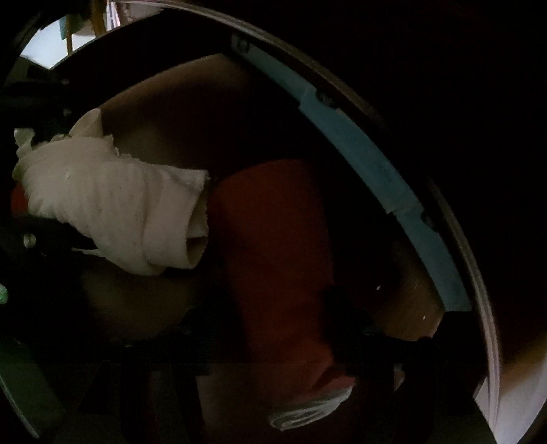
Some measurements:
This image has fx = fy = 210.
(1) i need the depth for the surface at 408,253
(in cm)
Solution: 16.1 centimeters.
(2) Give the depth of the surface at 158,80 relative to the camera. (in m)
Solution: 0.144 meters.
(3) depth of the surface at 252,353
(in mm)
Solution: 93 millimeters.
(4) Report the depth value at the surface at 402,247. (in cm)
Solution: 16.1 centimeters.
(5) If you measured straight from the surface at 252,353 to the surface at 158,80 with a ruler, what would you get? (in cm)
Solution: 24.6 centimeters.
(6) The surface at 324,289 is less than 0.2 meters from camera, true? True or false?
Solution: True.
